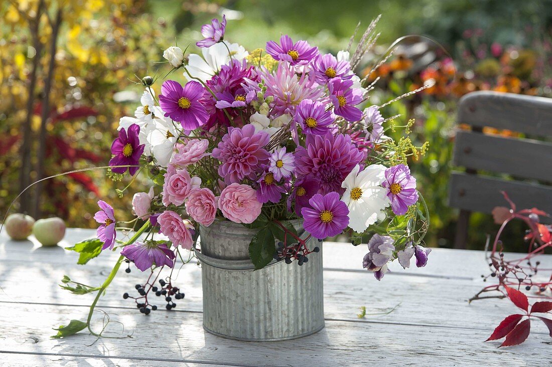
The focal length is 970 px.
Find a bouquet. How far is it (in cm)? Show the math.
Location: (260, 163)
Edge pixels: (100, 201), (426, 143)
Apparent span = √((426 − 100)² + (201 − 143)²) = 331 px
Real span ≈ 44.5 cm
Distance from the camera = focal length × real span / apparent span = 970 × 44.5 / 331 = 130.4 cm
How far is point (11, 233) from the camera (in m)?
1.83
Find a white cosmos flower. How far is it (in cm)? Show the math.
Location: (365, 196)
Edge pixels: (360, 232), (369, 165)
Apparent span = √((369 − 360)² + (232 − 165)²) = 68 px
Real span ≈ 8.8 cm
Distance from the camera = focal length × real span / apparent span = 970 × 8.8 / 68 = 125.5 cm
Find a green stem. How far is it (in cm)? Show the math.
Location: (112, 276)
Edge pixels: (88, 330), (148, 220)
Apparent span = √((148 − 88)² + (330 − 220)²) = 125 px
Real span ≈ 18.3 cm
Distance from the camera = focal length × real span / apparent span = 970 × 18.3 / 125 = 142.0 cm
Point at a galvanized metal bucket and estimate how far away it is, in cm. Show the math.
Location: (257, 290)
Edge pixels: (195, 253), (323, 325)
Apparent span = √((323 − 195)² + (325 − 253)²) = 147 px
Real span ≈ 20.9 cm
Distance from the camera = focal length × real span / apparent span = 970 × 20.9 / 147 = 137.9 cm
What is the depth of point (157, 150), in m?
1.33
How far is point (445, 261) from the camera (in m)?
1.76
